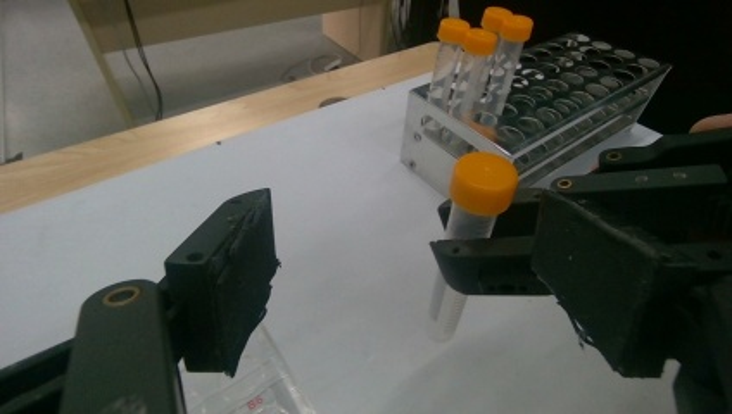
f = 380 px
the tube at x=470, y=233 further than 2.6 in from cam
yes
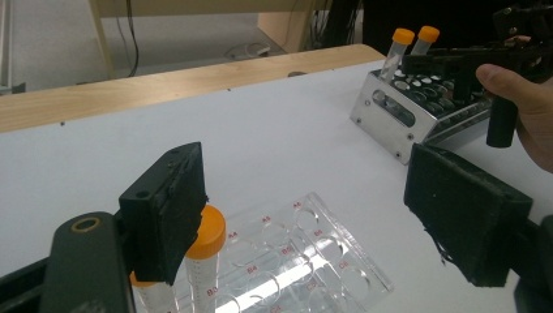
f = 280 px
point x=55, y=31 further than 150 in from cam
no
